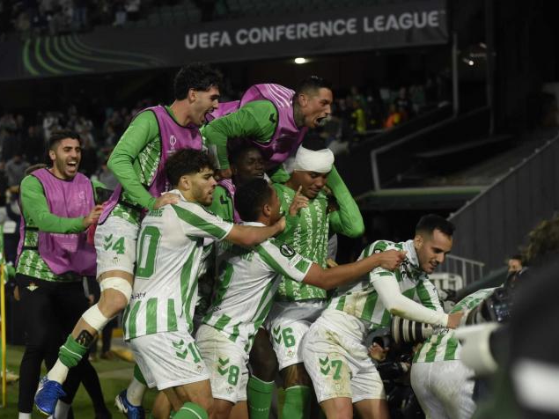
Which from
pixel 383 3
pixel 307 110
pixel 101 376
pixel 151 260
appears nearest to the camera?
pixel 151 260

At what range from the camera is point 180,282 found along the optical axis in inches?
196

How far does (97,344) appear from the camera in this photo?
11.6m

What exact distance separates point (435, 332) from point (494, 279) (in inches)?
254

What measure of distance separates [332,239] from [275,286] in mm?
1148

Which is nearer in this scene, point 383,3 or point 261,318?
point 261,318

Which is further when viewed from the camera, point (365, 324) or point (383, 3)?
point (383, 3)

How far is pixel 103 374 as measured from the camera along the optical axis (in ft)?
31.8

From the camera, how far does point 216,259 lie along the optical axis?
553 cm

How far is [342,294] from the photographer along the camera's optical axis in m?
5.81

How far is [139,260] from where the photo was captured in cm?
503

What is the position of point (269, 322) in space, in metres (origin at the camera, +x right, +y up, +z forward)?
(-0.06, -0.66, 5.82)

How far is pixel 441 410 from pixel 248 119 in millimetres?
1979

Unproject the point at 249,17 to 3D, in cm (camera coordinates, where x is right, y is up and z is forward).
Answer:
(-62, 398, 2065)

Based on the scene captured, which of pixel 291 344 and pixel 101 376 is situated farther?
pixel 101 376

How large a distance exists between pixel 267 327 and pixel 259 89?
1447 mm

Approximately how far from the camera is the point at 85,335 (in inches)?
207

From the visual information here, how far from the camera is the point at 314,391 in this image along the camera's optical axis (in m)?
5.61

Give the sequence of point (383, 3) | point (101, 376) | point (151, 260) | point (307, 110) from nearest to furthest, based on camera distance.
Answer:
point (151, 260), point (307, 110), point (101, 376), point (383, 3)

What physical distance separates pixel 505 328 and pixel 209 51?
19.8 metres

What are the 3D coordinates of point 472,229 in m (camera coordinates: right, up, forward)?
(2.54, -0.26, 13.17)

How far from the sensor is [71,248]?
6.31m

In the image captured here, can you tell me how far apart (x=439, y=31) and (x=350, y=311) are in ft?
44.7
